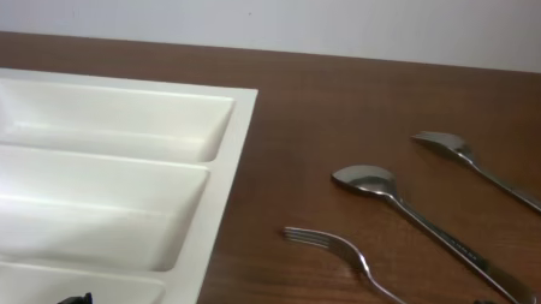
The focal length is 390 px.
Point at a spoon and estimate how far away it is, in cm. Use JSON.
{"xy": [366, 178], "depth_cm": 35.5}
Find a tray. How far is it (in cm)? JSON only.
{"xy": [66, 174], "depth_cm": 31.0}
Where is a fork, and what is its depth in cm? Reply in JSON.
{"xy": [451, 145], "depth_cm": 39.7}
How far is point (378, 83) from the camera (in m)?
0.524
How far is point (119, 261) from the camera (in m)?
0.285
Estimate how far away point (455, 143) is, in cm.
40.1
